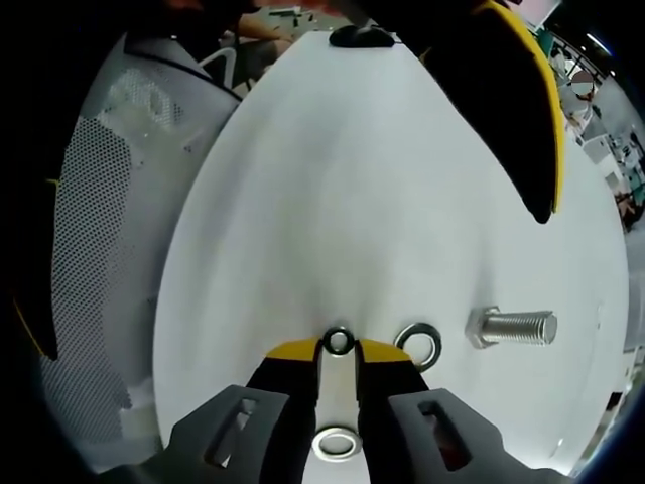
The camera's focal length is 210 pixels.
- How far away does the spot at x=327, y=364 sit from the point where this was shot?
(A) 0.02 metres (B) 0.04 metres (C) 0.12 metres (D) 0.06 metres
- (C)
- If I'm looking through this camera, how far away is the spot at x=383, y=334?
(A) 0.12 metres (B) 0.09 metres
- (A)
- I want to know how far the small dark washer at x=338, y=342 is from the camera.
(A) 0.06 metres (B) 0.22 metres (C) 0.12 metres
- (C)
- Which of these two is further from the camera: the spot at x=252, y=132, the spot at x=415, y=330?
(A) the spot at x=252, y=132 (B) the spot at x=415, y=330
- (A)
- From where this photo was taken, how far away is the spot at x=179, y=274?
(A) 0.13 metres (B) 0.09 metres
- (A)
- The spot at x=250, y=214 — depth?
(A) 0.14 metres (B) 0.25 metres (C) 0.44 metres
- (A)
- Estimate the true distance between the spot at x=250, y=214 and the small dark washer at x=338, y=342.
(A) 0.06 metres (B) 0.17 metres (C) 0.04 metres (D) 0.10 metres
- (D)
